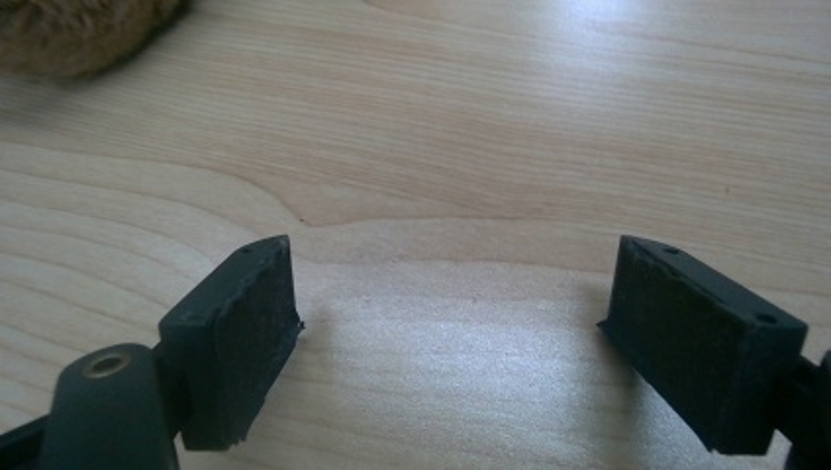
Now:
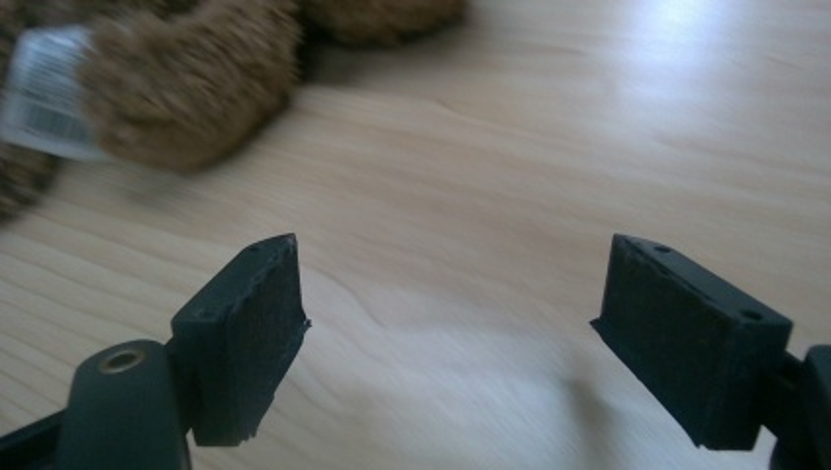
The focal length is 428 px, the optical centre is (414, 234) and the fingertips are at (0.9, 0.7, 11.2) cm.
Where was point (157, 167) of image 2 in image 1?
[32, 78]
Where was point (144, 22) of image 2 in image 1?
out of view
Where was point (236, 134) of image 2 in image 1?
[129, 39]
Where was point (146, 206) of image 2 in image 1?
[19, 124]
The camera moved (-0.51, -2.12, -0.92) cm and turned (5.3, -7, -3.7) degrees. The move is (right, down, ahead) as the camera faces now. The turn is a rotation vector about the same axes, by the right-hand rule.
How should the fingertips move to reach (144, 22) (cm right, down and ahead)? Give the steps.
Same point in image 1: out of view, so can't triangulate
Depth by eye ≈ 15.6 cm
Right of the camera ≈ -10.0 cm
Down from the camera ≈ -7.8 cm
From the fingertips = (right, down, depth) - fingertips = (-10.0, -7.8, 15.6) - (0.9, 0.7, 11.2) = (-10.9, -8.5, 4.4) cm
Would the fingertips close on that exact spot? no
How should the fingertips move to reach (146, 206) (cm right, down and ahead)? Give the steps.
Same point in image 1: (19, 124)
Lens distortion: small
Without the rotation = (19, 124) rotated by (-5.3, 7, 3.7) degrees = (118, 153)
Parallax in y = 153 - 206 = -53 px
Pixels from centre = 153 - 234 = -81 px
Depth = (focal length · move down - pixels from centre · move ahead) / parallax = (428 · (-2.12) - (-81) · (-0.92)) / (-53) = (-907.36 - 74.52) / (-53) = -981.88 / (-53) = 18.5 cm
Right of the camera = (x - centre x) · depth / focal length = (146 - 414) · 18.5 / 428 = -11.6 cm
Down from the camera = (y - centre y) · depth / focal length = (206 - 234) · 18.5 / 428 = -1.2 cm
From the fingertips = (right, down, depth) - fingertips = (-11.6, -1.2, 18.5) - (0.9, 0.7, 11.2) = (-12.5, -1.9, 7.3) cm
Would the fingertips close on that exact spot? no
